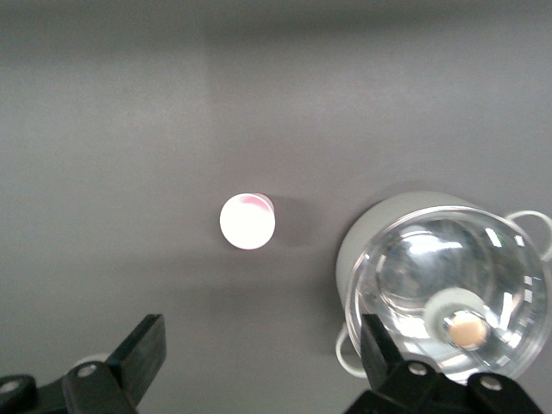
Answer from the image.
relative to the pot at pixel [362, 250], is the cup left or right in the picture?
A: left
B: right
A
Estimate the width of the cup: is it below 0.04 m?
A: Yes
B: No
B
